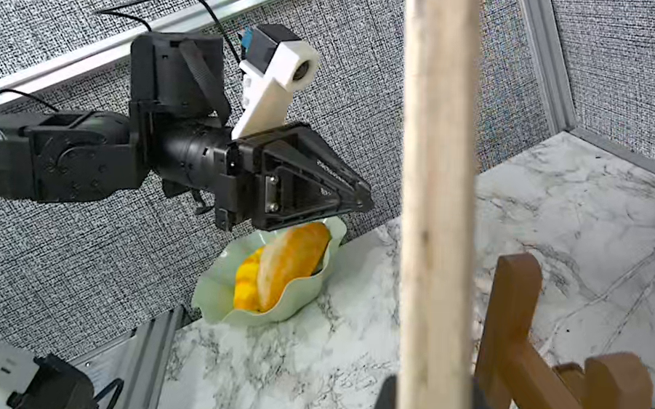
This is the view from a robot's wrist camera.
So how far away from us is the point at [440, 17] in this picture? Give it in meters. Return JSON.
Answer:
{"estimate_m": 0.051}
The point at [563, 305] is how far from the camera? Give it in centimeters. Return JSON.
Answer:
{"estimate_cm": 52.9}
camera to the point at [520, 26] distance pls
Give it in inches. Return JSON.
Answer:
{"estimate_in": 29.4}
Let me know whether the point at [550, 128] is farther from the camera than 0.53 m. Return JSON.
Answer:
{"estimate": true}
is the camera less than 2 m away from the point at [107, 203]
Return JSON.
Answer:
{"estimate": true}
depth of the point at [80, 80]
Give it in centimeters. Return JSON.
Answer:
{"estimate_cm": 76.5}
